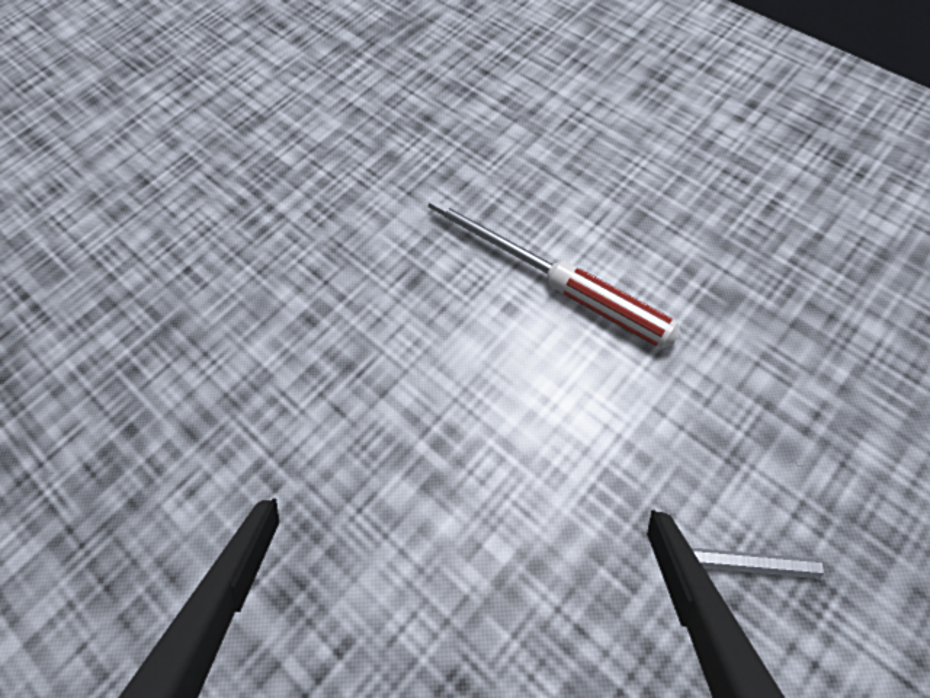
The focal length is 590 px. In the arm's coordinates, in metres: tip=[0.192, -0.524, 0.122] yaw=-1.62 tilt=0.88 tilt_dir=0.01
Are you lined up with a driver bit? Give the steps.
Driver bit: at (760, 563)
Where the gripper would land if lowered vertically: (477, 557)
Gap right in the image ≈ 0.095 m
Gap up in the image ≈ 0.000 m
Image right, in the arm's axes = (cos(yaw), sin(yaw)) = (cos(-1.62), sin(-1.62)) = (-0.049, -0.999)
Image up, in the arm's axes = (-sin(yaw), cos(yaw)) = (0.999, -0.049)
Move = gap right · image right + gap up · image up = 0.095 · (-0.049, -0.999) + 0.000 · (0.999, -0.049) = (-0.005, -0.095) m
Goal = tip + move = (0.192, -0.524) + (-0.005, -0.095) = (0.187, -0.619) m
Distance to move = √((-0.005)² + (-0.095)²) = 0.095 m
Lined up (within 0.02 m)? 0.095 ≥ 0.02, so no
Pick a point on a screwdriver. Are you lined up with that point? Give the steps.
Screwdriver: at (583, 287)
Where the gripper would land if lowered vertically: (477, 557)
Gap right in the image ≈ 0.041 m
Gap up in the image ≈ 0.104 m
Image right, in the arm's axes = (cos(yaw), sin(yaw)) = (cos(-1.62), sin(-1.62)) = (-0.049, -0.999)
Image up, in the arm's axes = (-sin(yaw), cos(yaw)) = (0.999, -0.049)
Move = gap right · image right + gap up · image up = 0.041 · (-0.049, -0.999) + 0.104 · (0.999, -0.049) = (0.102, -0.046) m
Goal = tip + move = (0.192, -0.524) + (0.102, -0.046) = (0.294, -0.570) m
Distance to move = √(0.102² + (-0.046)²) = 0.112 m
Lined up (within 0.02 m)? 0.112 ≥ 0.02, so no
